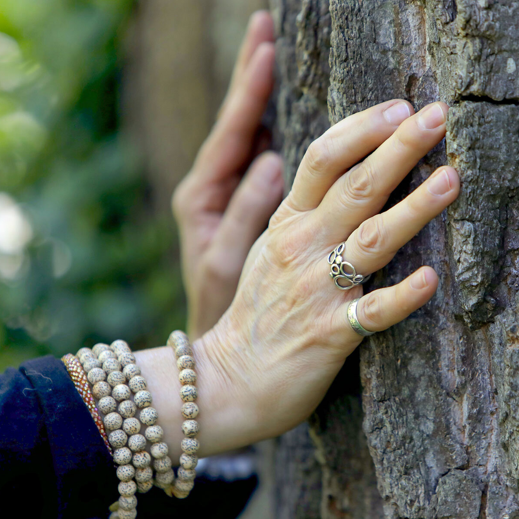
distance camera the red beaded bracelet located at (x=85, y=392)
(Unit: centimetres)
35.3
